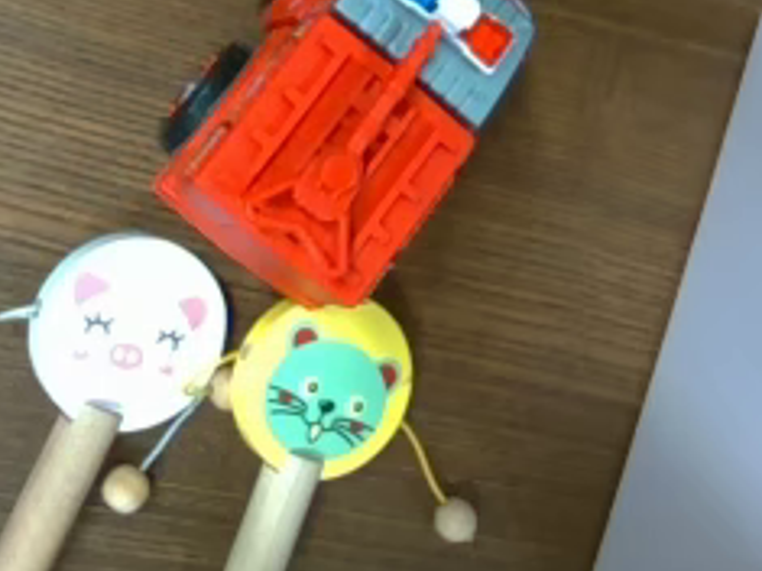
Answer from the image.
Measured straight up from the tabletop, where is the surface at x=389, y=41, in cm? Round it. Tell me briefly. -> Its height is 7 cm.
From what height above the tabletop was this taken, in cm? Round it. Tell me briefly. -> The camera is at 28 cm.
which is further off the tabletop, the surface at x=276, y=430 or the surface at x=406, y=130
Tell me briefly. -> The surface at x=406, y=130 is higher.
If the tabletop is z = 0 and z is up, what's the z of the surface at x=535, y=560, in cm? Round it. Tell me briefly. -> It's 0 cm up.
